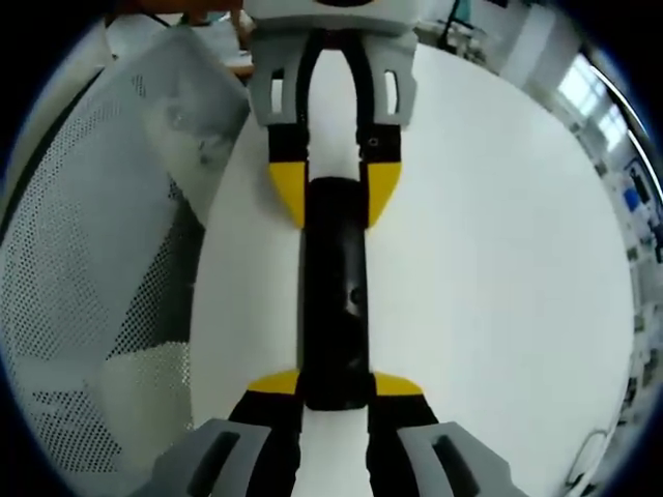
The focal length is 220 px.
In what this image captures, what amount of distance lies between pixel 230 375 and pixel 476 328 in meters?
0.177

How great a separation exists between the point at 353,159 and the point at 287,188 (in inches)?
3.13

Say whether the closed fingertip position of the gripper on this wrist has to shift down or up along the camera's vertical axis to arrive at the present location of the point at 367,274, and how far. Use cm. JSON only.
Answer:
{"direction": "up", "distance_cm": 4.9}

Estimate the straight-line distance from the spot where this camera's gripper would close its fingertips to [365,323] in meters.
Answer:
0.025

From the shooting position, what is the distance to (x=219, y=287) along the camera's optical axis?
0.136 m

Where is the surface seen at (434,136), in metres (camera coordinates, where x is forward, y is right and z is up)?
(0.189, 0.111, 0.141)

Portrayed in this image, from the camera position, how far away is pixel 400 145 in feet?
0.360

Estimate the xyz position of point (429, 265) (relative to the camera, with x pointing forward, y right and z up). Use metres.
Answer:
(0.146, 0.069, 0.000)

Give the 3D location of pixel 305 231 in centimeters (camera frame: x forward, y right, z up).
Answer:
(14.4, -1.8, 2.3)

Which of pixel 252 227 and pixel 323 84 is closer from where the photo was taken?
pixel 252 227

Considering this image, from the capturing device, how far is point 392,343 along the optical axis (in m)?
0.131

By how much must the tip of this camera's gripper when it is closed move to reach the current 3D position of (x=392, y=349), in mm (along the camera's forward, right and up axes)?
(2, 27, 1)

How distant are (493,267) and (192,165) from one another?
1245mm

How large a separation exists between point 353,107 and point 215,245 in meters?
0.202

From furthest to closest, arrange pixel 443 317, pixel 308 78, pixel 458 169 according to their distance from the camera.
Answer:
pixel 458 169 → pixel 443 317 → pixel 308 78

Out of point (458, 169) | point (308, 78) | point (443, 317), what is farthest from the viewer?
point (458, 169)

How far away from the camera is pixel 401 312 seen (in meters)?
0.137

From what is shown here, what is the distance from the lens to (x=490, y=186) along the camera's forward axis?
0.571 ft

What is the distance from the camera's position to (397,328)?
0.438 ft

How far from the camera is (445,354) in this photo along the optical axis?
0.423 feet

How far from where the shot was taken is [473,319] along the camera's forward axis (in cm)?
13.6

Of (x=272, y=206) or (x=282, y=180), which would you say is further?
(x=272, y=206)

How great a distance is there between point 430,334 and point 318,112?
232 mm

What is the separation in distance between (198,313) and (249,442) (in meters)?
0.112

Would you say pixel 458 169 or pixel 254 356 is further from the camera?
pixel 458 169

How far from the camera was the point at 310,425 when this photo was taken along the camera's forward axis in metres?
0.114

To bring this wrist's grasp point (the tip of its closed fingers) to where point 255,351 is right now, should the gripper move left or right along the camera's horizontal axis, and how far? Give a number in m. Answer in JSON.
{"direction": "left", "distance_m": 0.060}
